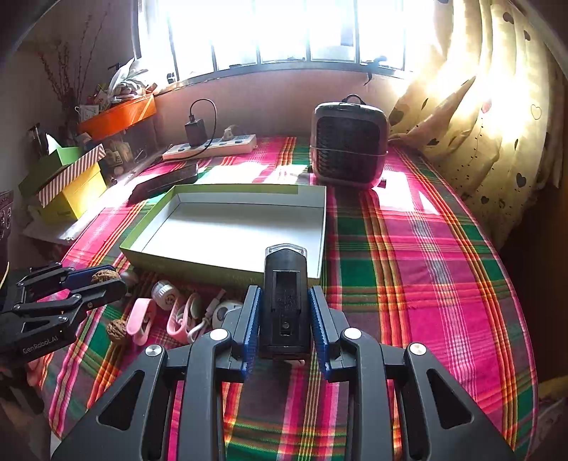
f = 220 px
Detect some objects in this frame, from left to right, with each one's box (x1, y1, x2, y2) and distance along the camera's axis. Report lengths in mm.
- green shallow box: [120, 184, 326, 288]; 274 mm
- pink wristband: [126, 298, 157, 345]; 169 mm
- white power strip: [163, 135, 257, 161]; 468 mm
- pink wristband: [166, 293, 198, 345]; 169 mm
- black power adapter: [185, 114, 208, 148]; 485 mm
- white cable: [188, 289, 226, 344]; 171 mm
- black portable heater: [310, 94, 389, 189]; 277 mm

